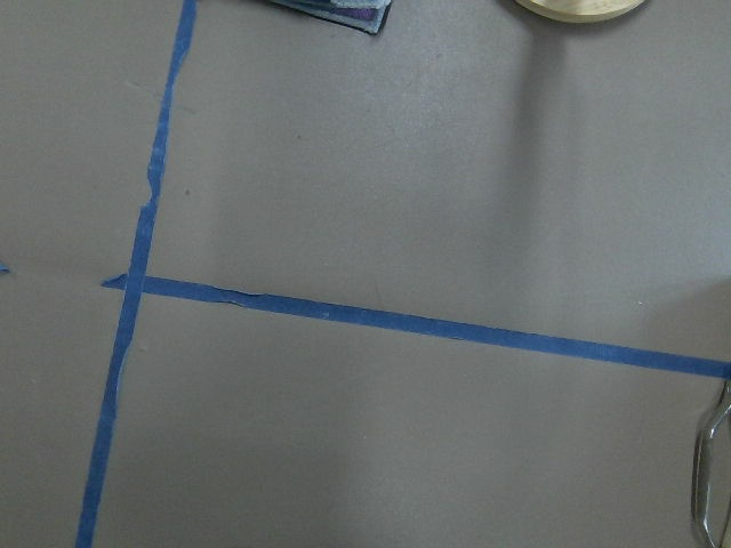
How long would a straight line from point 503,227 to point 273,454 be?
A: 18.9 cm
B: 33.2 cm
A
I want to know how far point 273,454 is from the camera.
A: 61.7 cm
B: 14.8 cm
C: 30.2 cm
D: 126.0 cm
C
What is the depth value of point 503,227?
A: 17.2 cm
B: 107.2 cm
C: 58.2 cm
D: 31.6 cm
D
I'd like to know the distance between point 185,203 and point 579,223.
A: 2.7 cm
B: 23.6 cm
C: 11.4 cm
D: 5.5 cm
B
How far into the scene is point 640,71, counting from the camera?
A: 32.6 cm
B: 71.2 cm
A
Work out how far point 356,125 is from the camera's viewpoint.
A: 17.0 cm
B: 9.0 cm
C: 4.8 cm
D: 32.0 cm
D
